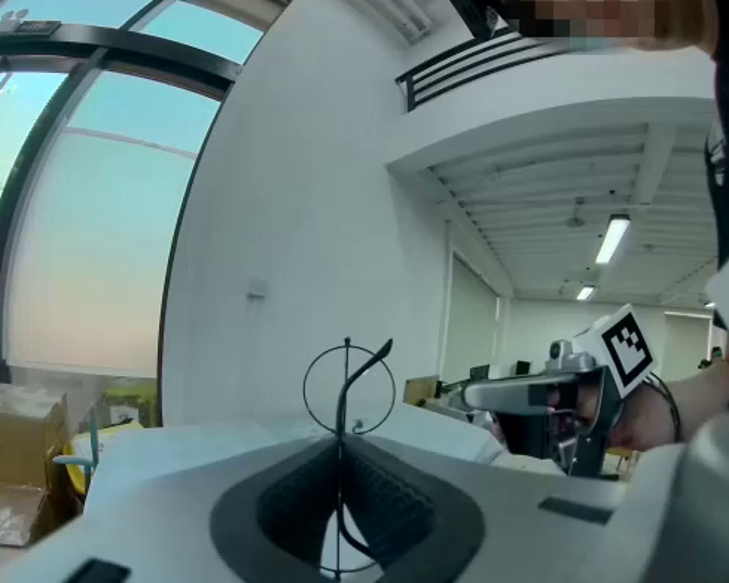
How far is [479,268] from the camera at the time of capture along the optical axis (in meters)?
3.696

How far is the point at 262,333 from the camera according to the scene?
3.110ft

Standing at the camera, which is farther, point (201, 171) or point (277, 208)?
point (277, 208)

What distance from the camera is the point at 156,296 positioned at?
845 millimetres

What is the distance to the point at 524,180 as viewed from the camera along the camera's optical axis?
1870 mm

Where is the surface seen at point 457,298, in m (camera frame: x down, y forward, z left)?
(0.074, 3.108, -1.319)

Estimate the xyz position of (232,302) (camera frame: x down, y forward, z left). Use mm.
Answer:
(36, 859, 558)

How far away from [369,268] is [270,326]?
0.778m

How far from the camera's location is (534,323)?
15.882 feet

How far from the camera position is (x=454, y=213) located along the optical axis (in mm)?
2499

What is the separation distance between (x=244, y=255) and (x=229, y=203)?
0.796 feet

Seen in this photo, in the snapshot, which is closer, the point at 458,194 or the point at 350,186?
the point at 350,186

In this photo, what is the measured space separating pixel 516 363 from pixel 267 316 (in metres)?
5.757

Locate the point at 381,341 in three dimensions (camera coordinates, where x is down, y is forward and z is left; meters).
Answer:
(0.353, 1.571, -0.125)

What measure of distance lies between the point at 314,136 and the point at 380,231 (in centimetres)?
75.6

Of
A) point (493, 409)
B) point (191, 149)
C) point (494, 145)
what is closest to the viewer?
point (493, 409)

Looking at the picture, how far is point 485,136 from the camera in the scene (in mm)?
1260

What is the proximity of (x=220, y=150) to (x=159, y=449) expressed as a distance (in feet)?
3.767

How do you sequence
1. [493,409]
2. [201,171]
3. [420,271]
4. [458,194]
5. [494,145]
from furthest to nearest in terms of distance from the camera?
1. [458,194]
2. [420,271]
3. [494,145]
4. [201,171]
5. [493,409]

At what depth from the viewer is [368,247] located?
4.957 feet

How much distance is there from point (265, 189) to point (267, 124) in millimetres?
395

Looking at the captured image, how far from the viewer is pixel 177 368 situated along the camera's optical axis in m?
0.655

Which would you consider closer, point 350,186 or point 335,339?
point 335,339
